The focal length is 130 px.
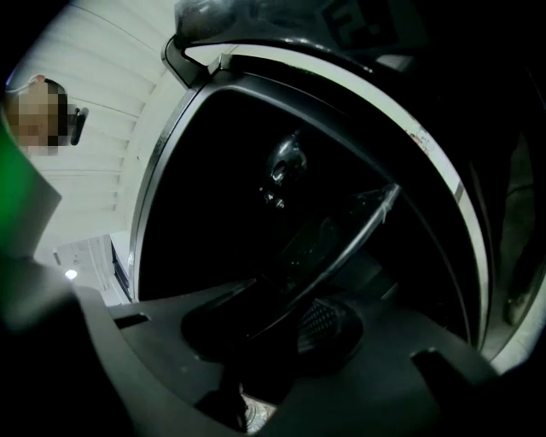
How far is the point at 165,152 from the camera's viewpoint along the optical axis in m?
0.075

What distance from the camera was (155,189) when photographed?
81mm
